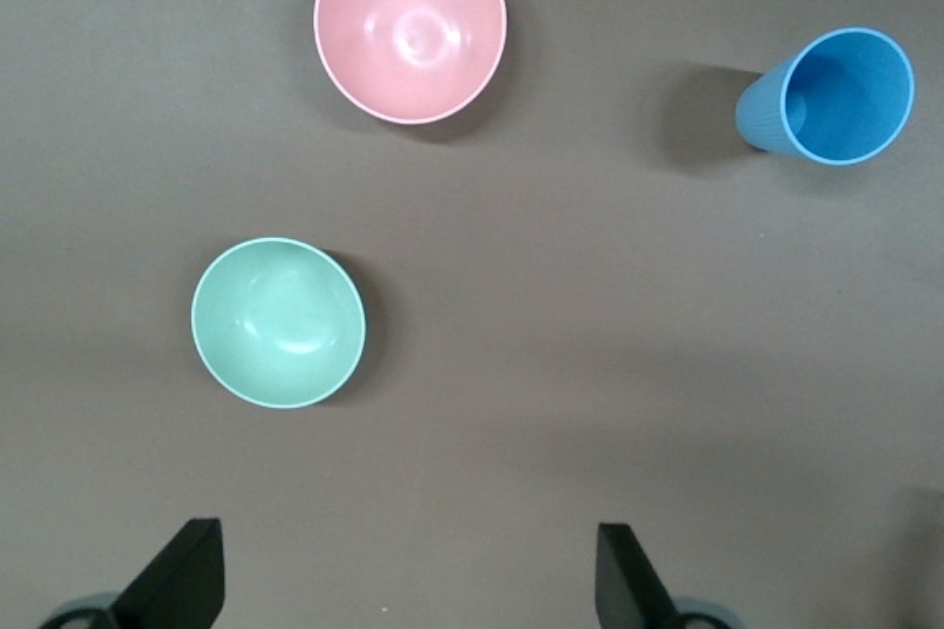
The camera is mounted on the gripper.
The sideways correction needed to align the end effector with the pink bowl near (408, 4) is 23 mm left.
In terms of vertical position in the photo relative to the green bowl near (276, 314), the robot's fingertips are further down.
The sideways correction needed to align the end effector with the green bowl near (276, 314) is 138 mm left.
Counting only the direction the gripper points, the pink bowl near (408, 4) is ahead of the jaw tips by 344 mm.
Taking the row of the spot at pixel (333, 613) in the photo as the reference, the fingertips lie above it.
